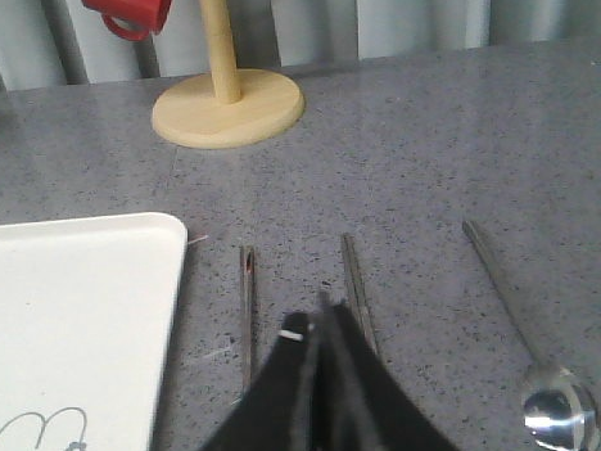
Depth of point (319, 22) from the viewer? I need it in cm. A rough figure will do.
69
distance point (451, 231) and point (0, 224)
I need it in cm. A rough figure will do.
34
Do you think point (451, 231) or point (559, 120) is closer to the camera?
point (451, 231)
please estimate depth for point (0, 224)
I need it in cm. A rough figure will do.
50
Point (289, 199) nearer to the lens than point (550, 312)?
no
